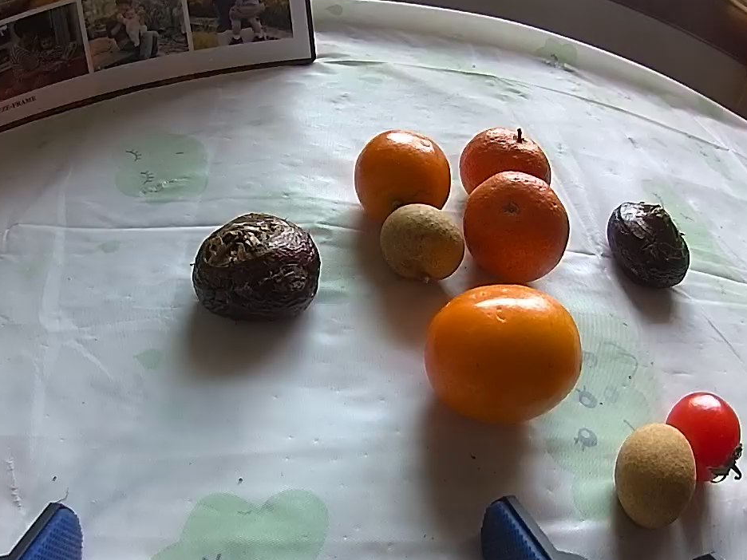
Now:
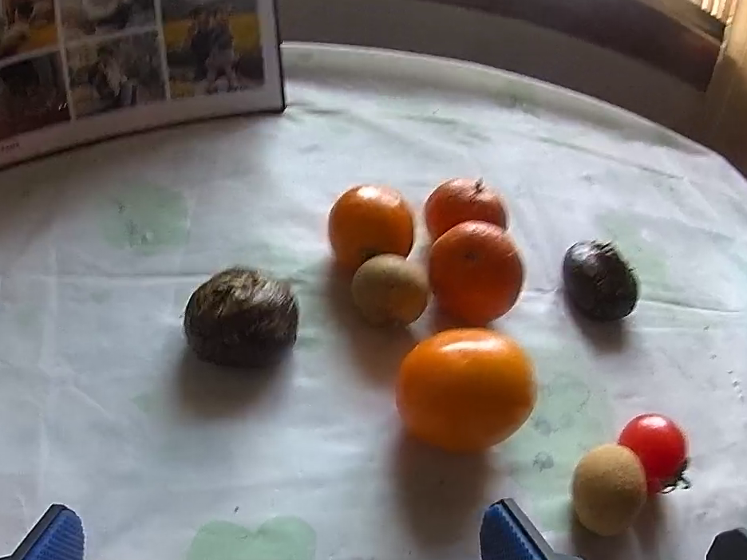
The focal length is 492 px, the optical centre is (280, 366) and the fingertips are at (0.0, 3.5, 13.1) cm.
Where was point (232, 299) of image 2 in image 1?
[245, 245]
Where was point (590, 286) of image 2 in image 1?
[638, 250]
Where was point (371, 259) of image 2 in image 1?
[401, 208]
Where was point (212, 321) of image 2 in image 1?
[223, 270]
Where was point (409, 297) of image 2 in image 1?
[442, 249]
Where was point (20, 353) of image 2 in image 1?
[21, 308]
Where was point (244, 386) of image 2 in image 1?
[257, 341]
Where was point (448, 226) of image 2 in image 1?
[487, 175]
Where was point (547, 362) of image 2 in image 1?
[592, 329]
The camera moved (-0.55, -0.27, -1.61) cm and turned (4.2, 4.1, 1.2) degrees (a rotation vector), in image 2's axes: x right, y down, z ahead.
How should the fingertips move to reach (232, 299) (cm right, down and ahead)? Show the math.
Match in image 1: (245, 245)
Lens distortion: small
Corrected for the turn = (245, 245) rotated by (-4.2, -4.1, -1.2) degrees = (208, 283)
Disparity in x = 208 − 232 = -24 px
Pixels from centre = 208 − 280 = -72 px
Depth = (focal length × move right − pixels from centre × move ahead) / disparity = (492 × (-0.55) − (-72) × (-1.61)) / (-24) = (-270.6 − 115.92) / (-24) = -386.52 / (-24) = 16.1 cm
Right of the camera = (x − centre x) × depth / focal length = (232 − 280) × 16.1 / 492 = -1.6 cm
Down from the camera = (y − centre y) × depth / focal length = (299 − 366) × 16.1 / 492 = -2.2 cm
From the fingertips = (right, down, depth) − fingertips = (-1.6, -2.2, 16.1) − (0.0, 3.5, 13.1) = (-1.6, -5.7, 3.0) cm
Would the fingertips close on that exact spot? no
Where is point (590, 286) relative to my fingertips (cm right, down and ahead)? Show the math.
Match in image 1: (638, 250)
Lens distortion: too large to triangulate
Depth ≈ 18.4 cm
Right of the camera ≈ 13.6 cm
Down from the camera ≈ -3.5 cm
From the fingertips = (right, down, depth) − fingertips = (13.6, -3.5, 18.4) − (0.0, 3.5, 13.1) = (13.6, -7.0, 5.3) cm
Would the fingertips close on that exact spot? no
